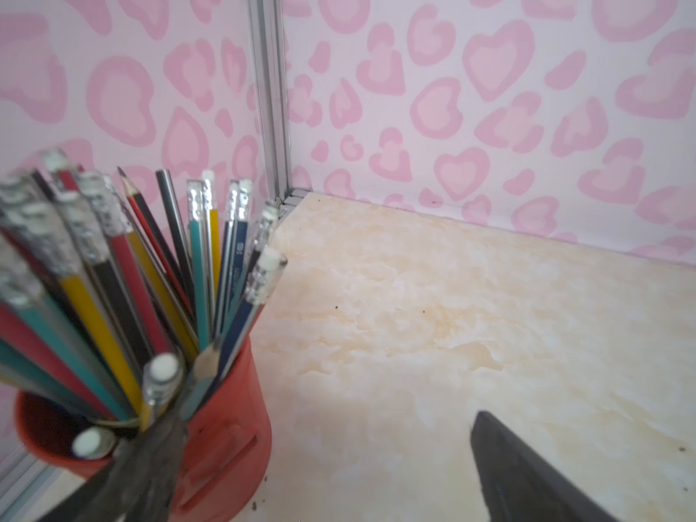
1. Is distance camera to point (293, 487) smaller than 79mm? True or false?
False.
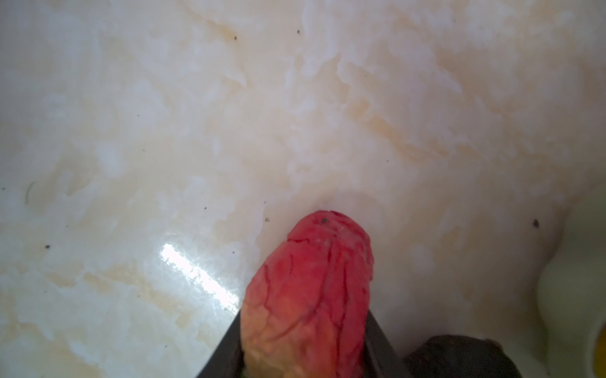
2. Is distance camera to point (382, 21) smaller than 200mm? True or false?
True.
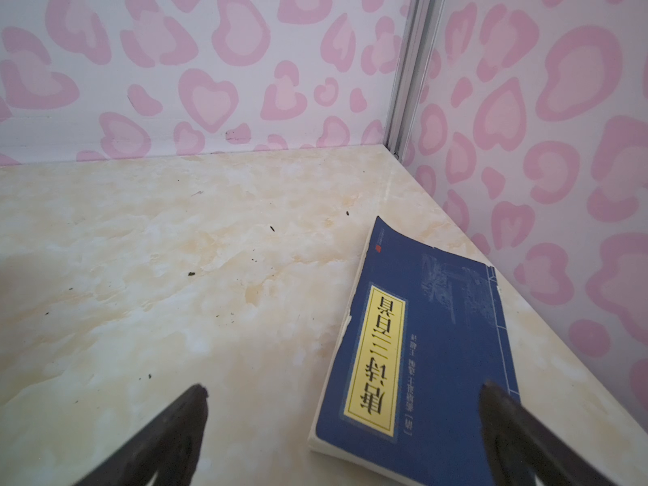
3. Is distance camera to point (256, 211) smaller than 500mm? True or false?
True.
